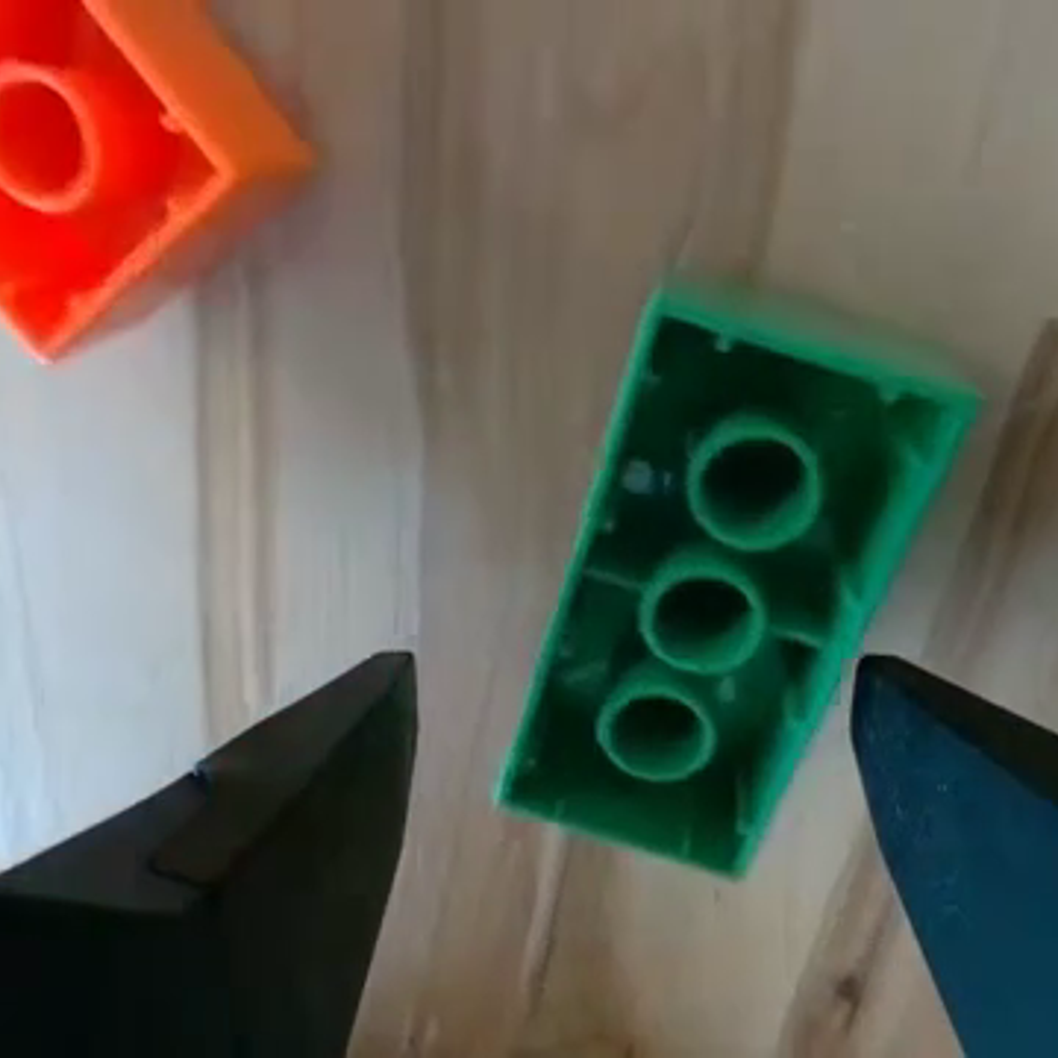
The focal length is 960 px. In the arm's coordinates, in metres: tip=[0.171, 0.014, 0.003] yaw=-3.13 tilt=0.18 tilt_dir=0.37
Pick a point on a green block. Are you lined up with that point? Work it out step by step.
Green block: at (730, 624)
Where the gripper would land: (653, 704)
Offset right in the image ≈ 0.008 m
Offset up in the image ≈ 0.011 m
Image right, in the arm's axes = (cos(yaw), sin(yaw)) = (cos(-3.13), sin(-3.13)) = (-1.000, -0.012)
Image up, in the arm's axes = (-sin(yaw), cos(yaw)) = (0.012, -1.000)
Move = offset right × image right + offset up × image up = 0.008 × (-1.000, -0.012) + 0.011 × (0.012, -1.000) = (-0.008, -0.011) m
New position = tip + move = (0.171, 0.014) + (-0.008, -0.011) = (0.163, 0.003) m
Distance to move = √((-0.008)² + (-0.011)²) = 0.014 m
Lined up (within 0.02 m)? 0.014 < 0.02, so yes
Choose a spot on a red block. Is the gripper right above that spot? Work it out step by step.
Red block: at (16, 133)
Where the gripper would land: (653, 704)
Offset right in the image ≈ -0.065 m
Offset up in the image ≈ 0.061 m
Image right, in the arm's axes = (cos(yaw), sin(yaw)) = (cos(-3.13), sin(-3.13)) = (-1.000, -0.012)
Image up, in the arm's axes = (-sin(yaw), cos(yaw)) = (0.012, -1.000)
Move = offset right × image right + offset up × image up = -0.065 × (-1.000, -0.012) + 0.061 × (0.012, -1.000) = (0.066, -0.060) m
New position = tip + move = (0.171, 0.014) + (0.066, -0.060) = (0.237, -0.046) m
Distance to move = √(0.066² + (-0.060)²) = 0.089 m
Lined up (within 0.02 m)? 0.089 ≥ 0.02, so no
